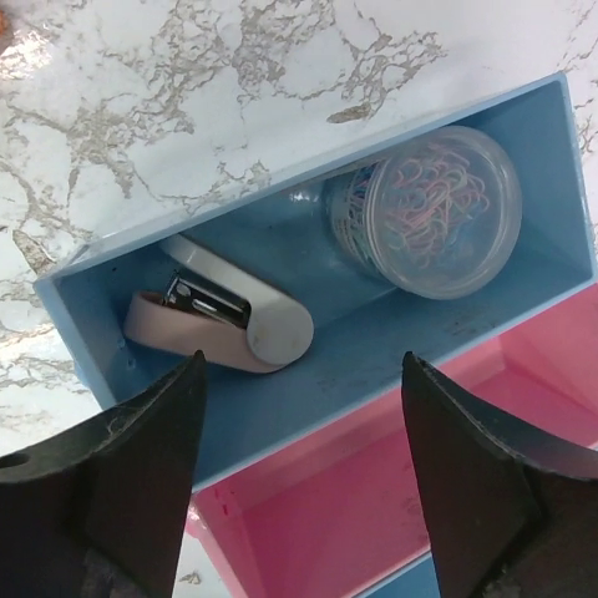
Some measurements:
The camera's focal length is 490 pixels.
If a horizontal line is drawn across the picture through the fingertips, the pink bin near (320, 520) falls below it.
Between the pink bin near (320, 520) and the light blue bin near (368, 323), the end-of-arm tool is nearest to the light blue bin.
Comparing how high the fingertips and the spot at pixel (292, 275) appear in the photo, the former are lower.
